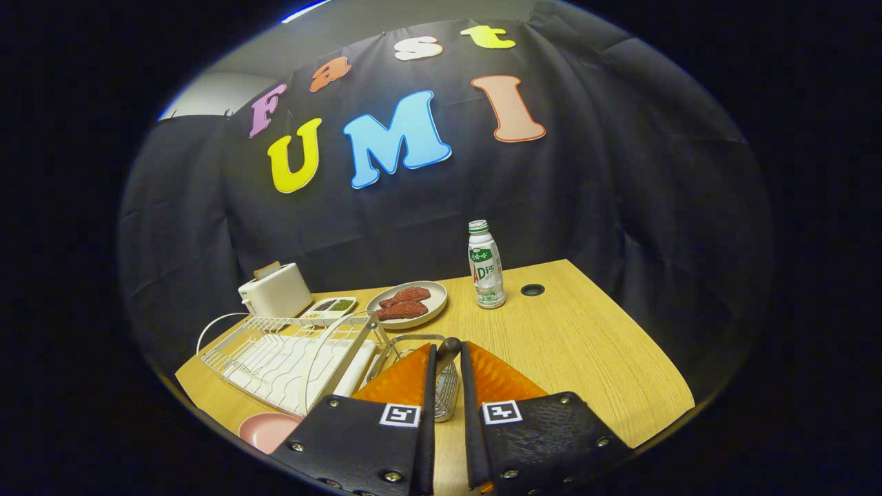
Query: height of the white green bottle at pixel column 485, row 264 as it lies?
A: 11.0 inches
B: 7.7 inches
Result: B
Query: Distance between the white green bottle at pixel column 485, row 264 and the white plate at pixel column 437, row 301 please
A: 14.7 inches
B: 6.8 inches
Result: B
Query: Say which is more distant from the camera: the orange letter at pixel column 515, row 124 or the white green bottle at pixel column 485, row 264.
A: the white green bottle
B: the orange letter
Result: B
